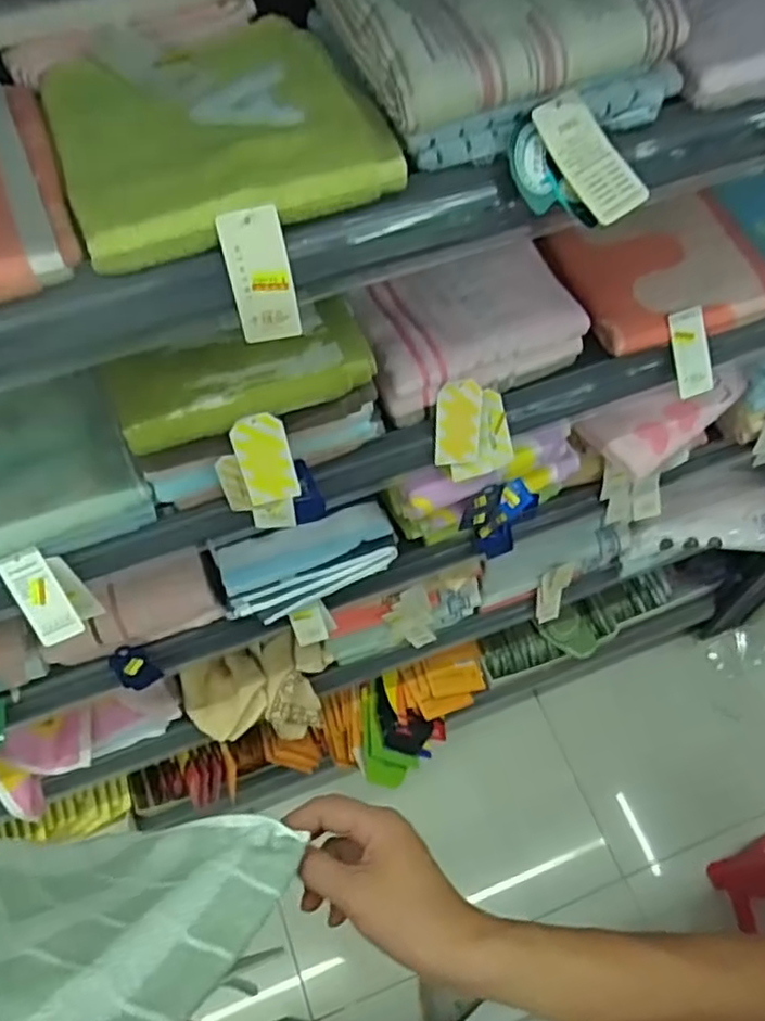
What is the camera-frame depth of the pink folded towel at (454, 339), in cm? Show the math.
Opposite edges: (377, 384), (585, 310)
Physical size parallel to the image plane ≈ 19.5 cm
Size in the image = √((585 − 377)² + (384 − 310)²) = 221 px
Focal length ≈ 740 px
Depth = focal length × physical size / size in the image = 740 × 19.5 / 221 = 65.3 cm
